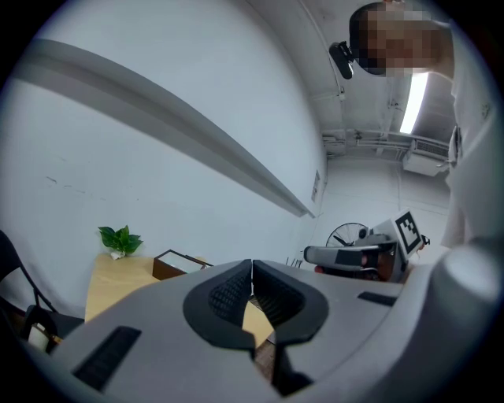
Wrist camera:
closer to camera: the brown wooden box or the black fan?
the brown wooden box

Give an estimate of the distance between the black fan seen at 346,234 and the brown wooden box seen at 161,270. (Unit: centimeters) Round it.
215 centimetres

